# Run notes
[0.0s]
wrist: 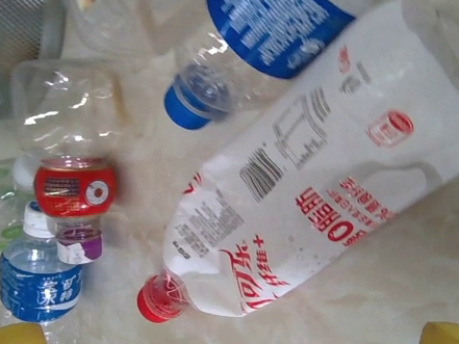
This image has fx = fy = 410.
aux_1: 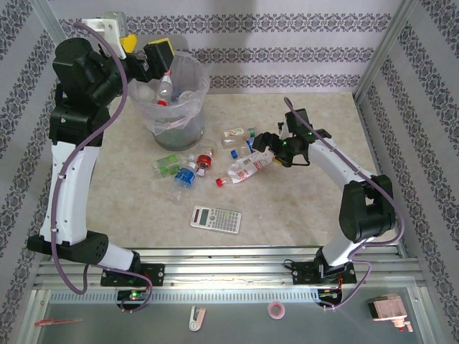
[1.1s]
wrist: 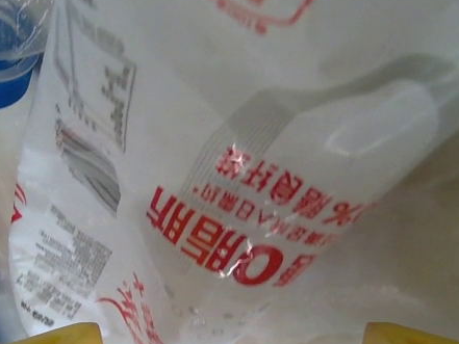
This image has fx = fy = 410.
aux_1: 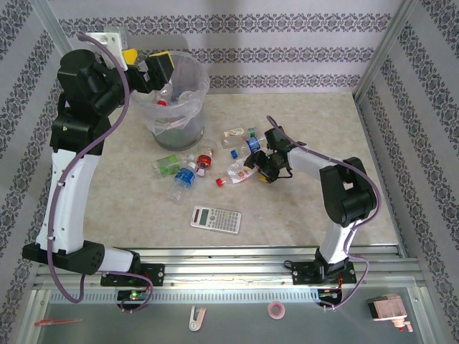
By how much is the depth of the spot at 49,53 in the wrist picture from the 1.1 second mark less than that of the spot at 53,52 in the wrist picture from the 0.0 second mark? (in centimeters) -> 25.1
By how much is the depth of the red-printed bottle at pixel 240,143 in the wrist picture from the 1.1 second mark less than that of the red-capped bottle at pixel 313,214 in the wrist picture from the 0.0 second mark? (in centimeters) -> 11.5
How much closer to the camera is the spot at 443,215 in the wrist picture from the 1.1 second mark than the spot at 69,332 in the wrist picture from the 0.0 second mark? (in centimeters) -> 30.1
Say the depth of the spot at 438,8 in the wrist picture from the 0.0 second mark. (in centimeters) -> 17.1
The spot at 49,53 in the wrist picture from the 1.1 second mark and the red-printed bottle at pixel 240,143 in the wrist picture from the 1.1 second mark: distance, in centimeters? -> 4.5
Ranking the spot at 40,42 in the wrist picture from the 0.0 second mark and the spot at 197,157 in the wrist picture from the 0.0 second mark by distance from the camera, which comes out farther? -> spot at 40,42 in the wrist picture from the 0.0 second mark
